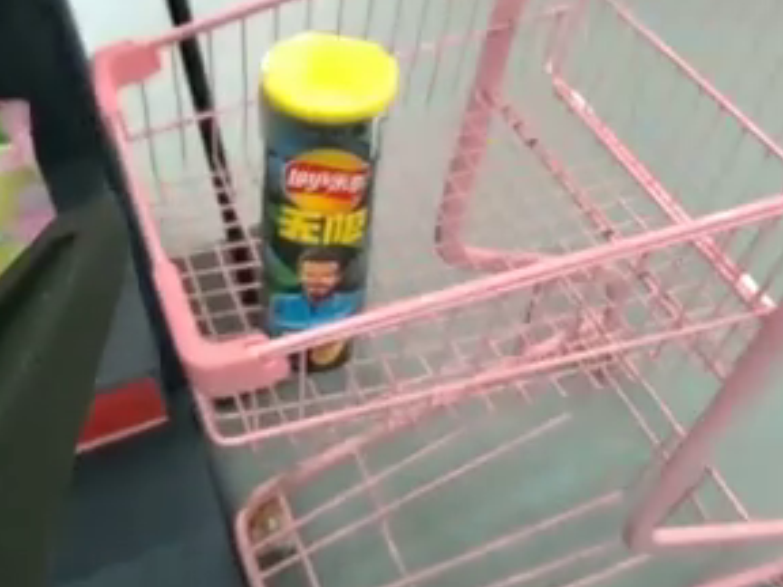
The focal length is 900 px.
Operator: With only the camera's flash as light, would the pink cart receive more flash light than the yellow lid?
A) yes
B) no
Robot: B)
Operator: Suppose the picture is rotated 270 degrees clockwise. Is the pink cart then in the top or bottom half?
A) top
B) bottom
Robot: A)
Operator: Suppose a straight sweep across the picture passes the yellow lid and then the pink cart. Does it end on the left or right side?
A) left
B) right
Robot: B)
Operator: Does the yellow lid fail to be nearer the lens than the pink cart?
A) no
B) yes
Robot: A)
